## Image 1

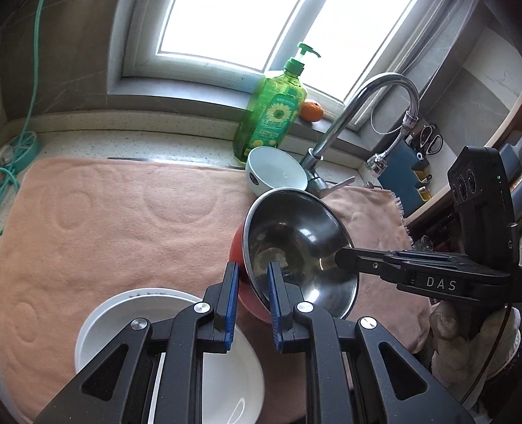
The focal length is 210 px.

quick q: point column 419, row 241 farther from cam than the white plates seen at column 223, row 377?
Yes

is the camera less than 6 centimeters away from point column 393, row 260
No

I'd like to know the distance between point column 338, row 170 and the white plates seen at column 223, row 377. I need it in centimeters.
62.2

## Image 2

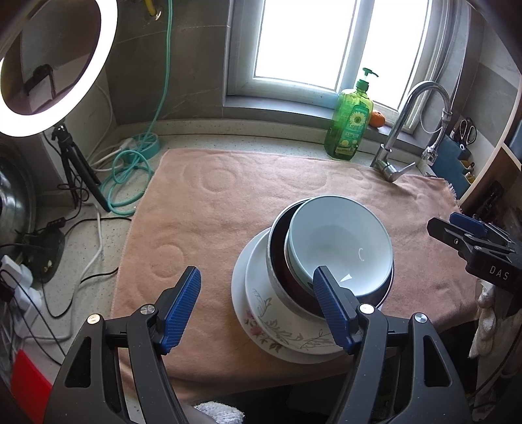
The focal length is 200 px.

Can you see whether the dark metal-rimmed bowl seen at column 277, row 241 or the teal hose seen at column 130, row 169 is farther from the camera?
teal hose

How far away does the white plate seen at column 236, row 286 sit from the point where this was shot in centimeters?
23.1

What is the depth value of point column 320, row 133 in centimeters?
55.8

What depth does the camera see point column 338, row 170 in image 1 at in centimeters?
62.5

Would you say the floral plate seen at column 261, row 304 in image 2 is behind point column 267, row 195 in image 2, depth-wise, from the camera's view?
No

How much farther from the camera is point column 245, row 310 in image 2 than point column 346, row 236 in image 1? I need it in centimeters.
4.0

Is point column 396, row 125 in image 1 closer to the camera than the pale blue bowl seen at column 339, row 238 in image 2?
No

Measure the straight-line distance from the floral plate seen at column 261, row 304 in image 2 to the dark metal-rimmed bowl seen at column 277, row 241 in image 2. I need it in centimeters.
8.2

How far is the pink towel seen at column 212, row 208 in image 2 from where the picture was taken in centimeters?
33.2

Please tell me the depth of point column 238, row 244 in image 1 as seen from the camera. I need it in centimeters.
12.3

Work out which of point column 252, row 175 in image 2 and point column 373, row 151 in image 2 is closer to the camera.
point column 252, row 175 in image 2

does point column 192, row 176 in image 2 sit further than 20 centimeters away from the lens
Yes

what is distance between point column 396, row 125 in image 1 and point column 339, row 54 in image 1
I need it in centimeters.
29.6

